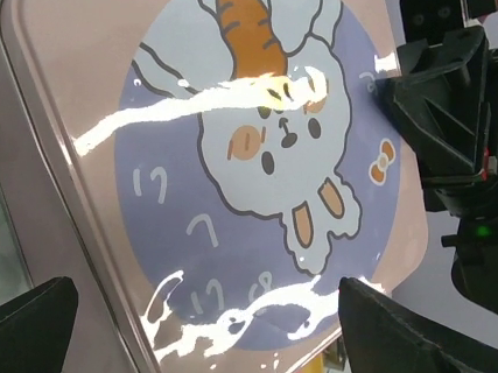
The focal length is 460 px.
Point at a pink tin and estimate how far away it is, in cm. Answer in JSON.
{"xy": [197, 161], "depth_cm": 16.0}
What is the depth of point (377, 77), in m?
0.231
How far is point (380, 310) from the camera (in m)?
0.110
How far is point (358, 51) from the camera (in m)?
0.220
